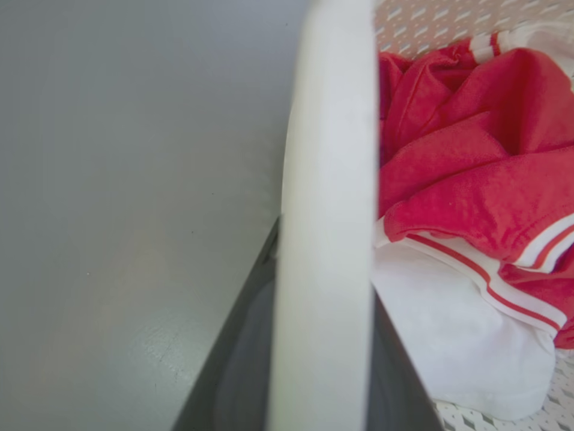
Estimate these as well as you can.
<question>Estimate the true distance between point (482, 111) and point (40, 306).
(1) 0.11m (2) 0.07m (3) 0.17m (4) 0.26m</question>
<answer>(4) 0.26m</answer>
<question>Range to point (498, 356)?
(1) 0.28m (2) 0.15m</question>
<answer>(2) 0.15m</answer>
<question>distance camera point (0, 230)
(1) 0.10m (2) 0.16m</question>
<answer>(2) 0.16m</answer>
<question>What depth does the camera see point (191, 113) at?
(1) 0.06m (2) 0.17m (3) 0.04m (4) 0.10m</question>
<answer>(2) 0.17m</answer>
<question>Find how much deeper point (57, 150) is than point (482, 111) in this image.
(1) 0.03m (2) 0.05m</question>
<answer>(1) 0.03m</answer>
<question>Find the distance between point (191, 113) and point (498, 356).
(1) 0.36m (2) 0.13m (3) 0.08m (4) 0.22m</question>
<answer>(4) 0.22m</answer>
